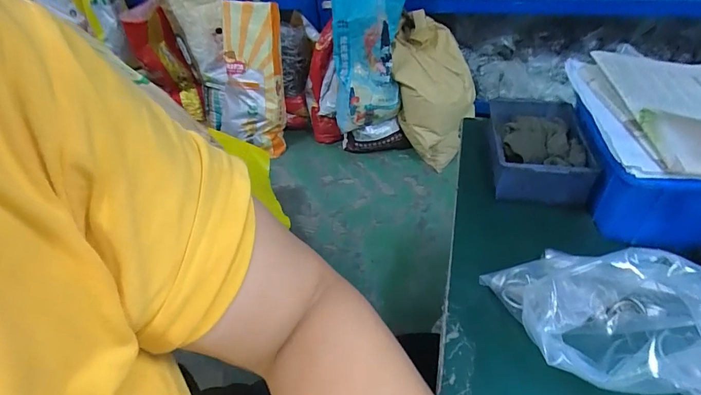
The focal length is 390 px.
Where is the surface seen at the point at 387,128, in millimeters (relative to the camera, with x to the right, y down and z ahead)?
(166, -305, 1747)

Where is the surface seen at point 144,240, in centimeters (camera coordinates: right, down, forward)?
(-7.9, 1.6, 15.1)

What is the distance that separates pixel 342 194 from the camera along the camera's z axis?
167.4 cm

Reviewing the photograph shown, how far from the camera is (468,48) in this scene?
1664 mm

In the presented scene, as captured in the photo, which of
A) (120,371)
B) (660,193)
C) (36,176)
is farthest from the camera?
(660,193)

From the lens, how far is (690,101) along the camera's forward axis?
36.6 centimetres

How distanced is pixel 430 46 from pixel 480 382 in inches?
58.38

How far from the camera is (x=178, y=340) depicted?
0.585 ft

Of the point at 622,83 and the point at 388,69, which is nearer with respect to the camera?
the point at 622,83

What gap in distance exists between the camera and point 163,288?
0.531 feet

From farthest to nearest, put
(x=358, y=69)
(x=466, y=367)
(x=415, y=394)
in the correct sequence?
(x=358, y=69) → (x=466, y=367) → (x=415, y=394)

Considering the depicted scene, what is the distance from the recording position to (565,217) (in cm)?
40.4

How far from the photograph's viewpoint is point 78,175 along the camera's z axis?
13.1 centimetres

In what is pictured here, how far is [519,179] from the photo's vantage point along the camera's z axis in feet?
1.283

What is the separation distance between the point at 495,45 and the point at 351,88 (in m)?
0.625

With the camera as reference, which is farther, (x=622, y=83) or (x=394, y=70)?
(x=394, y=70)

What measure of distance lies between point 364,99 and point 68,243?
1.706m

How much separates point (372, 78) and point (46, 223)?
1674 millimetres

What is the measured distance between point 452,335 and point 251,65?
2040mm

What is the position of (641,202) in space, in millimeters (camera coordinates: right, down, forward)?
(252, 5, 339)

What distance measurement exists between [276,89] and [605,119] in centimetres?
190.3

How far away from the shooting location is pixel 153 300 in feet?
0.532

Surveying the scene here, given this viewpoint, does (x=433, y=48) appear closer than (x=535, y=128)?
No
